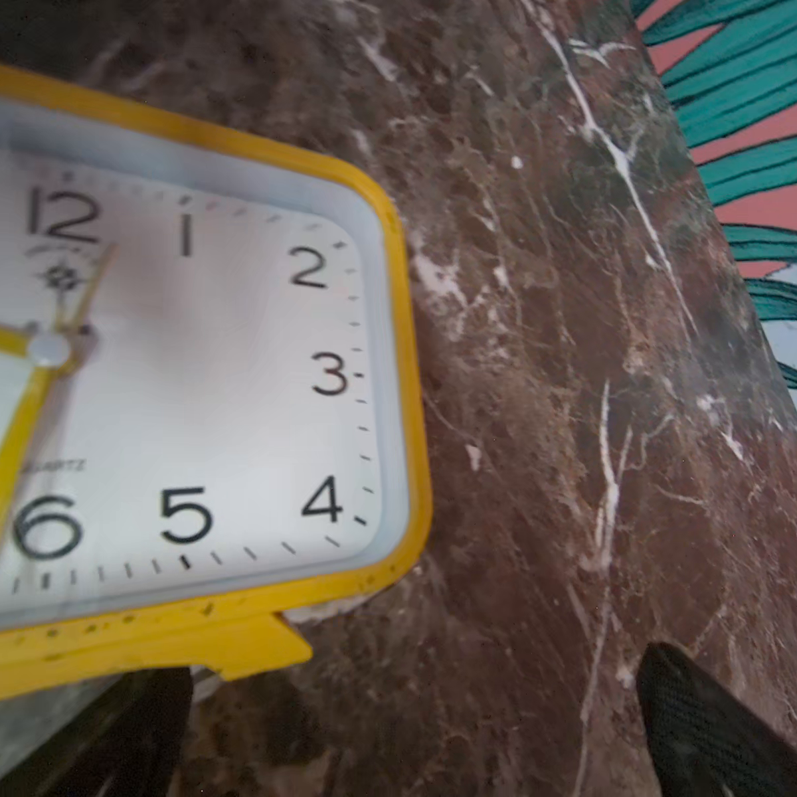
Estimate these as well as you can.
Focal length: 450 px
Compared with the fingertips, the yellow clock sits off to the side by 6.8cm to the left.
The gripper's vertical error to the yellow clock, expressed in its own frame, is 2.4cm up.
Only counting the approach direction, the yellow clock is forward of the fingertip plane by 3.3cm.
